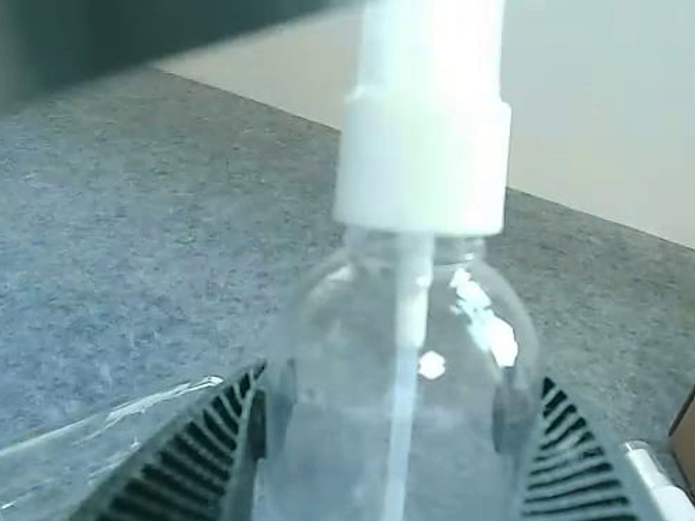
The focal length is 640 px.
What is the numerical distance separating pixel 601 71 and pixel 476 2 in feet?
1.200

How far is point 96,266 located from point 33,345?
0.064 metres

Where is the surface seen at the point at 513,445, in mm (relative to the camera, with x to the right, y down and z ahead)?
(25, 28, 95)

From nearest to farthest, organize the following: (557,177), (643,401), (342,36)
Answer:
(643,401) → (557,177) → (342,36)

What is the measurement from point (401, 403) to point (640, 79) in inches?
14.73

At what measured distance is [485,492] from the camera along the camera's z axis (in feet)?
0.309

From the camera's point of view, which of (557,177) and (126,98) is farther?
(126,98)

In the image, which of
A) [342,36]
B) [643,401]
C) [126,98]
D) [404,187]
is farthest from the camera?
[126,98]

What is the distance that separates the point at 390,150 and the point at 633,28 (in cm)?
36.6

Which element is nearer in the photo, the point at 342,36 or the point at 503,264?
the point at 503,264

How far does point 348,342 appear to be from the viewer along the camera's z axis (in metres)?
0.093

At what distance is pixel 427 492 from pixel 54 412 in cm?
21.8

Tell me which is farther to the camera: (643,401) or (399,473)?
(643,401)

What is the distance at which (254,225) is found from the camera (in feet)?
1.303

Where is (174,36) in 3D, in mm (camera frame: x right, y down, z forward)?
(-22, -29, 81)

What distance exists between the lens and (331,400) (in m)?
0.095

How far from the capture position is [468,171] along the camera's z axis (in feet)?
0.274

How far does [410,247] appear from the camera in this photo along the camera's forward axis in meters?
0.088

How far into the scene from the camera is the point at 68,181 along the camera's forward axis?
420 millimetres

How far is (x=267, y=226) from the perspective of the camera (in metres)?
0.397

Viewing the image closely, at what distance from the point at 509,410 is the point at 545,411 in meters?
0.012

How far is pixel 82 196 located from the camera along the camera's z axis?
0.406m

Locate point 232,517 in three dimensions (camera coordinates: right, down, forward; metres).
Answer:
(-0.016, 0.036, 0.091)
